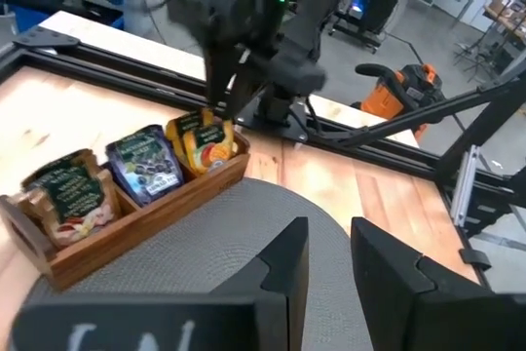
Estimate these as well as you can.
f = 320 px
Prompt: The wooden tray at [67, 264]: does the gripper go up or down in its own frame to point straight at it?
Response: For pointing at the wooden tray at [67, 264], the required vertical shift in the gripper frame is down.

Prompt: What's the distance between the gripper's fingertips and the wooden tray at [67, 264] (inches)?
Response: The separation between the fingertips and the wooden tray at [67, 264] measures 10.3 inches.

